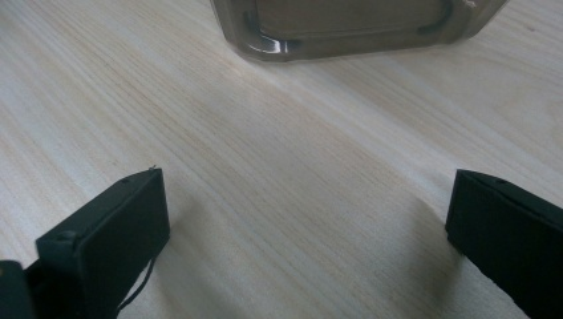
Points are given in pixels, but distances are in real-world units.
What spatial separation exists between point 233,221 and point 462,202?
0.230ft

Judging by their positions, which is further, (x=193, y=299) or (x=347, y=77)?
(x=347, y=77)

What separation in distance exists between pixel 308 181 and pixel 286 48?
0.065 m

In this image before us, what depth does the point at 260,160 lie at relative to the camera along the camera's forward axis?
110 millimetres

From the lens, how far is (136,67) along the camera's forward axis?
0.131m

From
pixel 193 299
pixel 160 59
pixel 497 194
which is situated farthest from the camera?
pixel 160 59

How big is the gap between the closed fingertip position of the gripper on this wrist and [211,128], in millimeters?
42

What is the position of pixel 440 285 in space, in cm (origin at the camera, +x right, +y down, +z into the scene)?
(5.0, 4.0, 9.0)

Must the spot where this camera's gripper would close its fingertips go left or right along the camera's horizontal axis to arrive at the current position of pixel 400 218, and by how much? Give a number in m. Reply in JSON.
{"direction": "right", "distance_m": 0.033}

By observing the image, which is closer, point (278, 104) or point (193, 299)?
point (193, 299)

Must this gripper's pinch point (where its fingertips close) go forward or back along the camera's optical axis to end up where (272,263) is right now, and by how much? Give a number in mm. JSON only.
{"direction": "back", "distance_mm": 19}

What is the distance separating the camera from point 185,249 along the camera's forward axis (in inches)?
3.77

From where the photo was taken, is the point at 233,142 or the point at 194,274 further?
the point at 233,142

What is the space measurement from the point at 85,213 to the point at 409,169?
10.2 cm

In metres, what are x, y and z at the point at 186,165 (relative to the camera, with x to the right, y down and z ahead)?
(-0.036, 0.002, 0.109)

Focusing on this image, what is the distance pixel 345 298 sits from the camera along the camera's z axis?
0.089m

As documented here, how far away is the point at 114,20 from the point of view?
5.71 inches

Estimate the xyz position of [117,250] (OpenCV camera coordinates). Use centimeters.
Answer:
(-3.6, 2.0, 6.3)

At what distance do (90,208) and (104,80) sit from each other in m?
0.087

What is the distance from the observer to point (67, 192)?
105 mm

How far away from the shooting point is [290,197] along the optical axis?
104mm

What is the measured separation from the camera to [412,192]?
10.4 centimetres

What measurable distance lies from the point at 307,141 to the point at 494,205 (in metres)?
0.063

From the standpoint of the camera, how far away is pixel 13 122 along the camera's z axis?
0.386ft

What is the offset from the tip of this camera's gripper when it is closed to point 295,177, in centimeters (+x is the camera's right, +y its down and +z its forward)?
(-0.4, 0.0, -0.5)

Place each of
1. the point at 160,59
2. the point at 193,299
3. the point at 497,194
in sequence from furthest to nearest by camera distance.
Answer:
1. the point at 160,59
2. the point at 193,299
3. the point at 497,194
